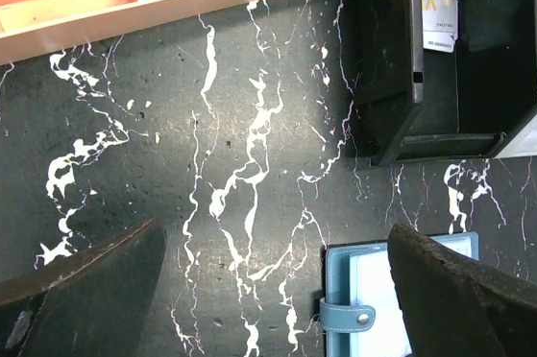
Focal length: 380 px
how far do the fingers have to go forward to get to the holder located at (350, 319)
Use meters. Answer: 0.023 meters.
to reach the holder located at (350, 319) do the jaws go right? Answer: Yes.
